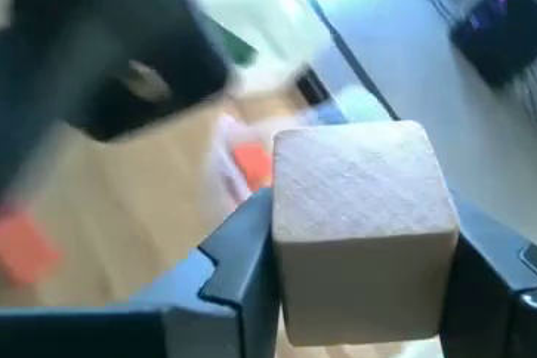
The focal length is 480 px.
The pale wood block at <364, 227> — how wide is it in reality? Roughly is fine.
29 mm
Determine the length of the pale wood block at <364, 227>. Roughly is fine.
42 mm
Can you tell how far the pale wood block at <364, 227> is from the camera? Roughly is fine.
76 mm
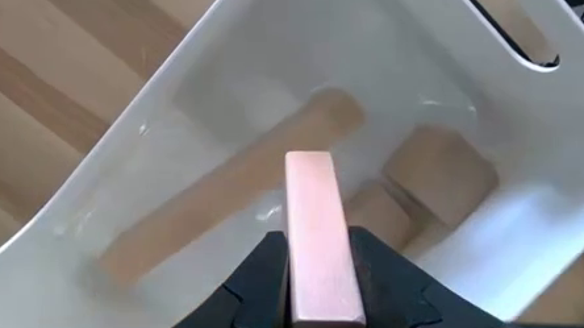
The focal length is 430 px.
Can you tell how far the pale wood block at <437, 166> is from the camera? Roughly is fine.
185 mm
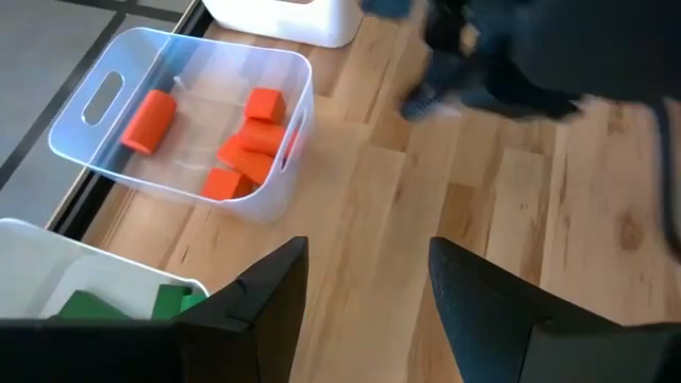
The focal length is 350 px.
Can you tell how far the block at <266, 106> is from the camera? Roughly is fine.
322 mm
